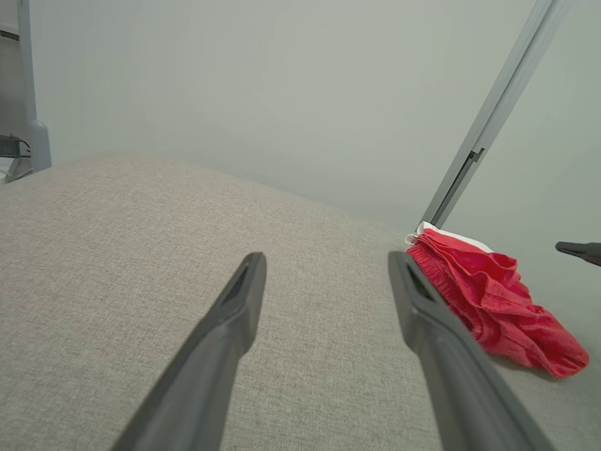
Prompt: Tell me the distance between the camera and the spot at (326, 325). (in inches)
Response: 9.8 inches.

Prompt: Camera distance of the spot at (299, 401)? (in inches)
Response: 7.6 inches.

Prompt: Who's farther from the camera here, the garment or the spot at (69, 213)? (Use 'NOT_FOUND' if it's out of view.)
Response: The spot at (69, 213).

